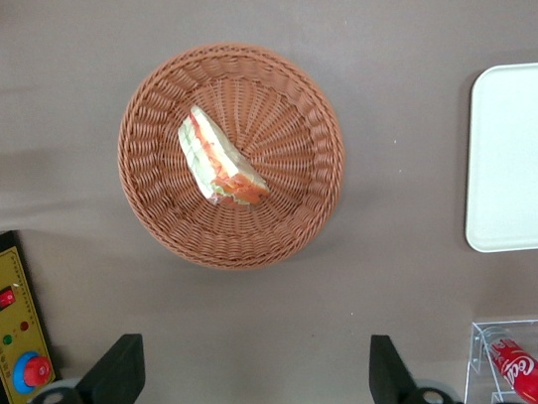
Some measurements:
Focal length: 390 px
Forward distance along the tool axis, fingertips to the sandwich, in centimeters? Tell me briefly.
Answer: Around 29.4 centimeters forward.
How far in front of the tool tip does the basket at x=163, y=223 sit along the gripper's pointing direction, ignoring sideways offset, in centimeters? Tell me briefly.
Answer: About 37.0 centimeters, forward only.
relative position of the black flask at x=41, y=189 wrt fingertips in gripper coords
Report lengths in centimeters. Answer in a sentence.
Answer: No black flask in view, so I can't say.
